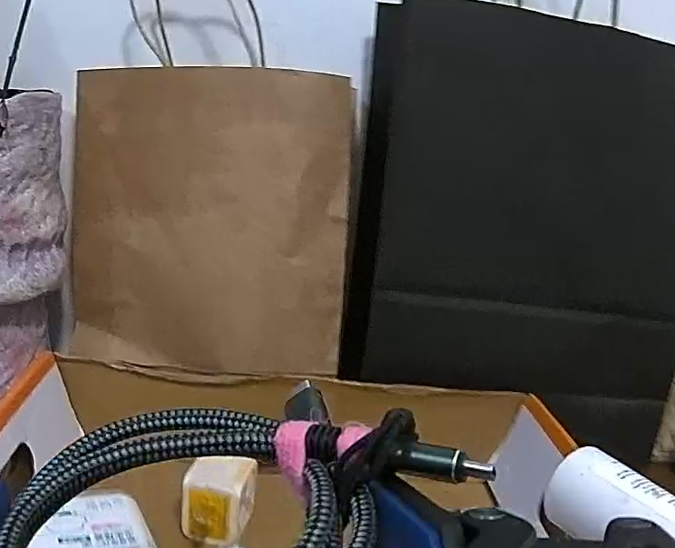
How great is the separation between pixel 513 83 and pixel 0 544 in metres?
0.407

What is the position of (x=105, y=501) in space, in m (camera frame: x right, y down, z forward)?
(-0.112, 0.113, 0.308)

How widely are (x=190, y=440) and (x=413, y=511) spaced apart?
2.34 inches

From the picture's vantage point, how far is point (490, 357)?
0.464 meters

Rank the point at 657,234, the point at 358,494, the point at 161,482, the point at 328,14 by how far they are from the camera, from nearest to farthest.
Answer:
the point at 358,494
the point at 161,482
the point at 657,234
the point at 328,14

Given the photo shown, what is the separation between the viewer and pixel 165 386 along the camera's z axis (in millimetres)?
424

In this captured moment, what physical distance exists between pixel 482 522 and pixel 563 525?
0.112 meters

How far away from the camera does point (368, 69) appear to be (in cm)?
52.1

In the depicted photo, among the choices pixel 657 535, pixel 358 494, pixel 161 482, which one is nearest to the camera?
pixel 657 535

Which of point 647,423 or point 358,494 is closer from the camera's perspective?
point 358,494

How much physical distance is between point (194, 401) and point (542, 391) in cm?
24.8

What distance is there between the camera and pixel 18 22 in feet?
1.569

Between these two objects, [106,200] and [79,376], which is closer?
[79,376]

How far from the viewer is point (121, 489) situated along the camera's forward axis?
392 millimetres

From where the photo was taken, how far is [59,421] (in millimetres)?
394

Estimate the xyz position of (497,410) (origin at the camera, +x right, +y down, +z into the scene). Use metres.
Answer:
(0.112, 0.090, 0.448)

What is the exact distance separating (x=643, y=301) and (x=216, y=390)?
0.314 meters

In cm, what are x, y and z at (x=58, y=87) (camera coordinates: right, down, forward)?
(-21.8, -15.4, 49.7)

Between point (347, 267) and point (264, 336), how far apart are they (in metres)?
0.082

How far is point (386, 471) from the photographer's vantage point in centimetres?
14.0

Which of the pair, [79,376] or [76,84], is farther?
[76,84]

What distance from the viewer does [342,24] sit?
511 millimetres

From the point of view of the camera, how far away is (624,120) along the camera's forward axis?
0.438 m
